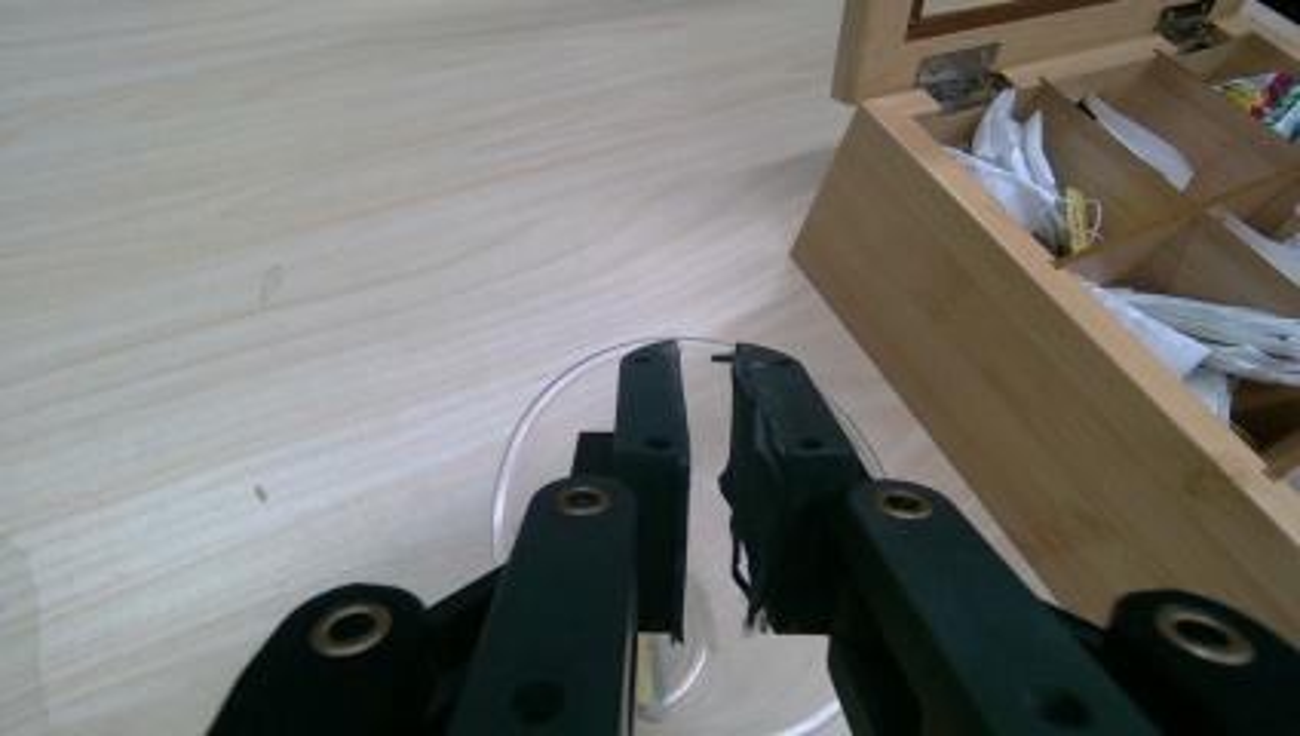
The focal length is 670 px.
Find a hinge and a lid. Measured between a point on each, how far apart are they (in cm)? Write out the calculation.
Hinge: at (955, 75), depth ≈ 23.2 cm
Lid: at (896, 32), depth ≈ 21.1 cm
Difference across the image ≈ 2.9 cm
Depth difference = 23.2 - 21.1 = 2.1 cm
Straight-line distance = √(difference across the image² + depth difference²) = √(2.9² + 2.1²) = 3.6 cm
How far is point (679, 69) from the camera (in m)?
0.342
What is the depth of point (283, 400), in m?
0.211
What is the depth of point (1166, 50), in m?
0.268
